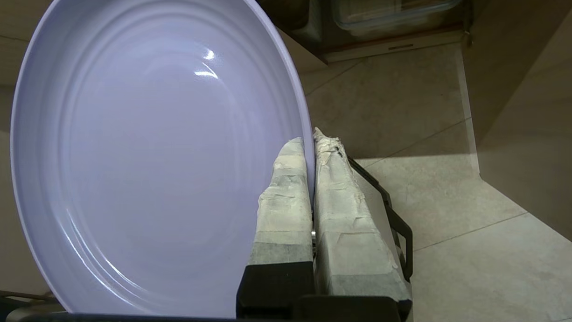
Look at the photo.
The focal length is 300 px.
**Question:** Need depth of the dish located at (162, 155) from the camera. Answer in meters. Reply in plain English.
**Answer:** Depth: 0.167 metres.

**Question:** camera to the surface at (244, 219) distance pls
Answer in meters. Reply in plain English.
**Answer:** That's 0.152 metres.

**Question:** what's the real distance the dish located at (162, 155) to the surface at (318, 113)
Answer in meters. Reply in plain English.
**Answer:** About 0.937 metres, straight-line.

**Question:** So how far away from us is the surface at (367, 184) in this picture? Answer in meters. Reply in plain English.
**Answer:** About 0.837 metres.

**Question:** What's the depth of the surface at (203, 155) in this frame? Answer in meters. Reply in plain English.
**Answer:** It's 0.159 metres away.

**Question:** Relative to the camera, is the surface at (504, 129) farther off than the surface at (145, 79)? Return a boolean.
**Answer:** True

**Question:** Could you estimate how far the surface at (318, 113) is from the camera? Answer in meters. Reply in plain English.
**Answer:** It's about 1.071 metres away.

